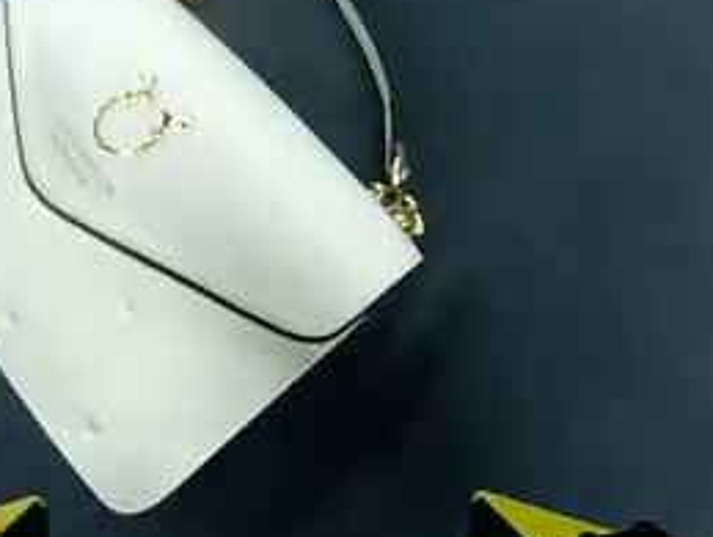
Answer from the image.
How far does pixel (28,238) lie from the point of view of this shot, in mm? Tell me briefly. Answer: The range from the camera to pixel (28,238) is 169 mm.
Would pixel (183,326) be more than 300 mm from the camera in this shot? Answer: no
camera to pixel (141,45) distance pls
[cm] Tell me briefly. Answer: Along the camera's viewing axis, pixel (141,45) is 18.9 cm out.
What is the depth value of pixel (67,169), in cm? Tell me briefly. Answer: Looking through the camera, pixel (67,169) is about 17.4 cm away.
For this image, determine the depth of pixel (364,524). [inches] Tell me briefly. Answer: From where the picture was taken, pixel (364,524) is about 8.6 in away.
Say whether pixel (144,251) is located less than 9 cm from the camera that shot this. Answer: no
